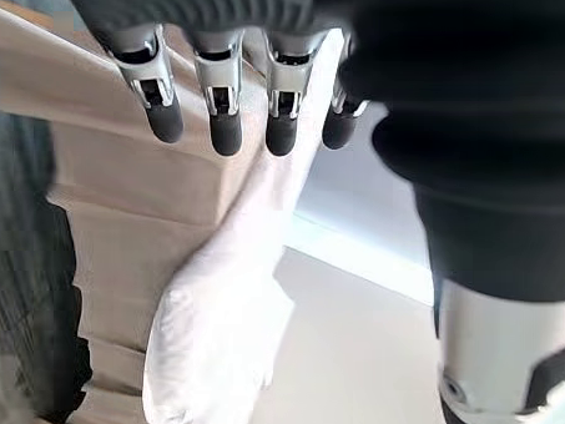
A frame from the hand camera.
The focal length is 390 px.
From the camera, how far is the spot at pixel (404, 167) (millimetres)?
Looks like 68 millimetres.
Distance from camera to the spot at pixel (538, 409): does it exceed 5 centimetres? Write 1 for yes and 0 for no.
1
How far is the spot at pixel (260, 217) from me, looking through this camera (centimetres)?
About 70.1 centimetres from the camera.
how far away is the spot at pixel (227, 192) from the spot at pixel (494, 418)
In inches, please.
It comes to 21.8 inches.
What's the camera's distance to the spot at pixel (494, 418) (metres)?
It's roughly 0.083 metres from the lens.
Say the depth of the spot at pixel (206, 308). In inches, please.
I'd estimate 28.8 inches.
